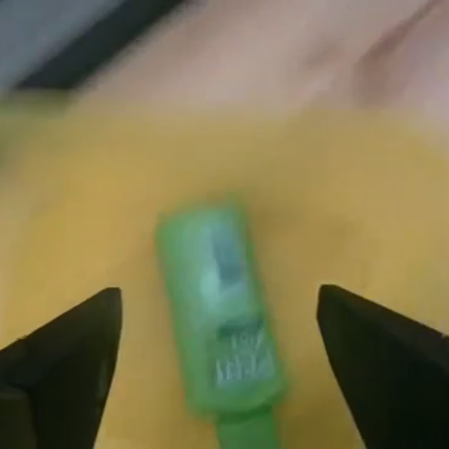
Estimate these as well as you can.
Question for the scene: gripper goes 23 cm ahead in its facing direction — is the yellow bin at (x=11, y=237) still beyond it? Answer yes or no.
no
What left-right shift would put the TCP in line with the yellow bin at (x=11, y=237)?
The arm's lateral step to align the jaws with the yellow bin at (x=11, y=237) is 10.2 cm left.
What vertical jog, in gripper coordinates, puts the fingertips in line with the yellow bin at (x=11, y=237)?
The TCP, moving up or down in the gripper frame to center on the yellow bin at (x=11, y=237), needs to go 2.0 cm down.
